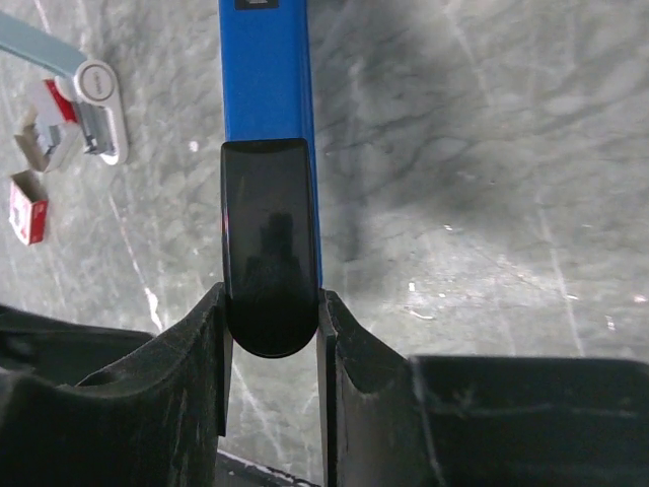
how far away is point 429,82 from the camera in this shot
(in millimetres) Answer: I'd say 155 mm.
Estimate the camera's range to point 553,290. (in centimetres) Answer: 15.5 cm or so.
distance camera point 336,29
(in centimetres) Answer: Estimated at 16.8 cm.
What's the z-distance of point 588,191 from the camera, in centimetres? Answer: The camera is 13.8 cm from point 588,191.
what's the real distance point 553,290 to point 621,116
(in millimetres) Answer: roughly 59 mm
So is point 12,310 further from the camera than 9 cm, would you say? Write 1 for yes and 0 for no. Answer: 1
